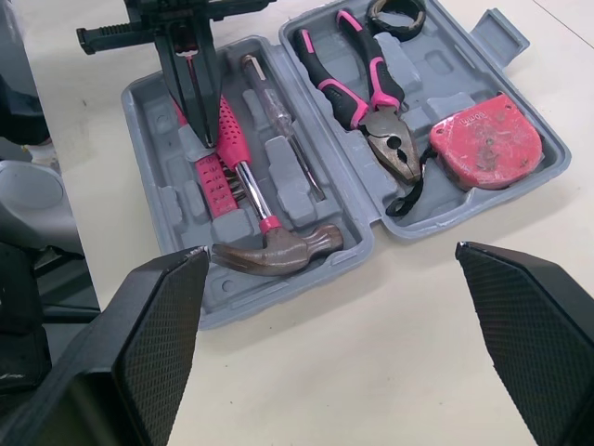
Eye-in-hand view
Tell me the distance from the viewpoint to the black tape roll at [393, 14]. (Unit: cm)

about 29.1 cm

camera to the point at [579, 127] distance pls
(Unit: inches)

about 9.6 in

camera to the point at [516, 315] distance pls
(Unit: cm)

about 7.5 cm

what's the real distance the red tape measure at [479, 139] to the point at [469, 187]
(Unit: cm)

about 3.2 cm

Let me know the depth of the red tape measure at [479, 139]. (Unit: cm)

about 23.0 cm

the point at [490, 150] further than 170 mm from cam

yes

